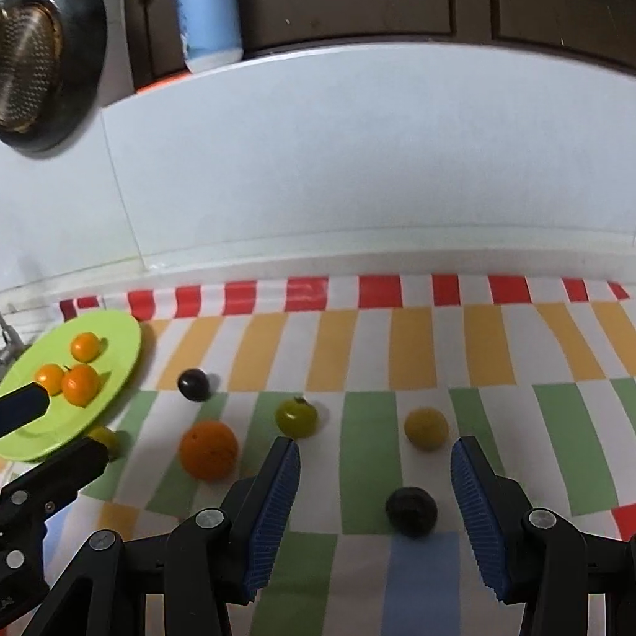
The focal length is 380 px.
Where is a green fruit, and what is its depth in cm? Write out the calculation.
Position in the image: (295, 415)
Edge pixels: (276, 423), (317, 412)
Apparent span = sqrt((317 - 276)^2 + (423 - 412)^2) = 42 px
Physical span: about 2.9 cm
Distance from the camera = focal length * physical span / apparent span = 380 * 2.9 / 42 = 26.2 cm
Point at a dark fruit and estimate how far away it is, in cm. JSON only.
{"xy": [412, 511], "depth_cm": 19.1}
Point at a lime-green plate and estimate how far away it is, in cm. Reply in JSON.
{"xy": [119, 334], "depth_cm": 34.8}
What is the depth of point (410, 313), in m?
0.36
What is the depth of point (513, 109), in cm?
29.3
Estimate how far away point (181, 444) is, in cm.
22.2
